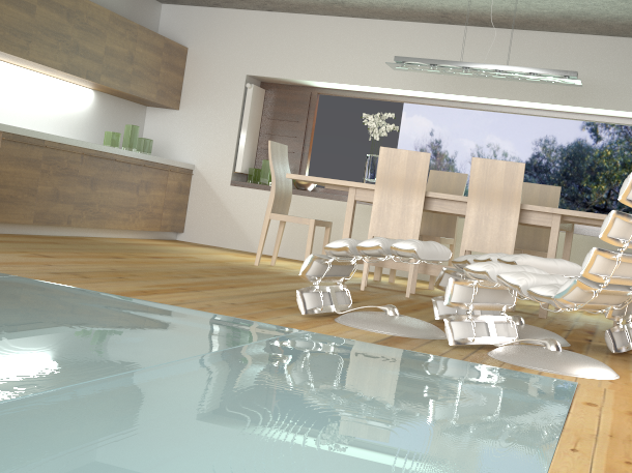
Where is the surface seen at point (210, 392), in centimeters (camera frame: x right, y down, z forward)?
(-27, 40, 236)

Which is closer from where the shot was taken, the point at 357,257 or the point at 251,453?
the point at 251,453

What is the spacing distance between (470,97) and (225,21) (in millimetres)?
2678

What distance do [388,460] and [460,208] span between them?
15.5ft

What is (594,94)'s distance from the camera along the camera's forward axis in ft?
27.1

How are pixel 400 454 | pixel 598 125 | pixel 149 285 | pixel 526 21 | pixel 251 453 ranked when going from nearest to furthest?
pixel 251 453, pixel 400 454, pixel 149 285, pixel 526 21, pixel 598 125

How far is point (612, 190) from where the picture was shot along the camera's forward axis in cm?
861

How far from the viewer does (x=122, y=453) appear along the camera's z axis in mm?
1721

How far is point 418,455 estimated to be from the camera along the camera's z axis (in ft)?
6.65

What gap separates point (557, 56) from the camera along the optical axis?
27.5 ft

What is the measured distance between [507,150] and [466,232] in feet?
9.64

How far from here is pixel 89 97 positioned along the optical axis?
28.4 feet

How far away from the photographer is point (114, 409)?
205 centimetres

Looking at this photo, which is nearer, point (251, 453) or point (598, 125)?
point (251, 453)

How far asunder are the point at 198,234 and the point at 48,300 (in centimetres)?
586

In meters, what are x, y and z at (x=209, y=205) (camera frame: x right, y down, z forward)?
(-1.09, -0.32, 9.44)

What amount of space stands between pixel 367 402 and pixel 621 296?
1.75 m

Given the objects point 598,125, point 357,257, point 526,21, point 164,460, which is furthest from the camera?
point 598,125

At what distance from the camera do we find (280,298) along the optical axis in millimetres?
5036

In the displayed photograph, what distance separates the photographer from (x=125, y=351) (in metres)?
2.77

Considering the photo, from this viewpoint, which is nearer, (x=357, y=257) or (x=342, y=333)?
(x=342, y=333)

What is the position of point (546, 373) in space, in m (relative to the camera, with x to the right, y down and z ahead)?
(0.91, 0.54, 3.63)

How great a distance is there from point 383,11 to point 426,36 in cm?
51
